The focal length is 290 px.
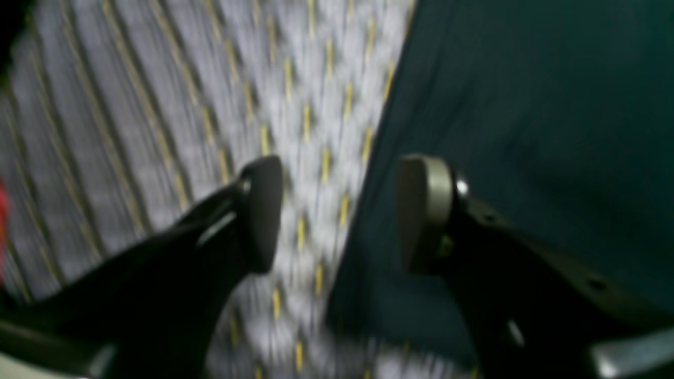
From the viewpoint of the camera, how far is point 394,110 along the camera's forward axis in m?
0.17

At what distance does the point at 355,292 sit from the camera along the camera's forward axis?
0.16 metres

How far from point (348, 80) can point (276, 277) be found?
0.412 ft

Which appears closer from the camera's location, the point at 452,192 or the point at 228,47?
the point at 452,192

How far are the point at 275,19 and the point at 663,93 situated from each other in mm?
250

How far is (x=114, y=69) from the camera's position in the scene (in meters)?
0.18

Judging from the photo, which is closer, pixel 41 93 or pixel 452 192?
pixel 452 192

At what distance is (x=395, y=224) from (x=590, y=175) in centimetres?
12.4

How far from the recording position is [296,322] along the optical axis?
0.532 ft

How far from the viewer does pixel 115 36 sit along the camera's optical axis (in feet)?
0.58

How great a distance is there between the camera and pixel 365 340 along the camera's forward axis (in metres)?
0.16

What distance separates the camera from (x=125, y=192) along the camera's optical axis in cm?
16.8

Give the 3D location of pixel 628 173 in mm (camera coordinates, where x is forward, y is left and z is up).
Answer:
(173, -176, 11)

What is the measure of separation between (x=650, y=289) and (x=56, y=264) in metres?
0.35

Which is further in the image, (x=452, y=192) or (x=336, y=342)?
(x=336, y=342)

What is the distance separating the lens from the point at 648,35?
0.18 meters

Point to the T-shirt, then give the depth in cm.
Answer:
(527, 106), 17.7 cm

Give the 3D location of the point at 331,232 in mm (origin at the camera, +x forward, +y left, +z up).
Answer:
(169, 7, -24)
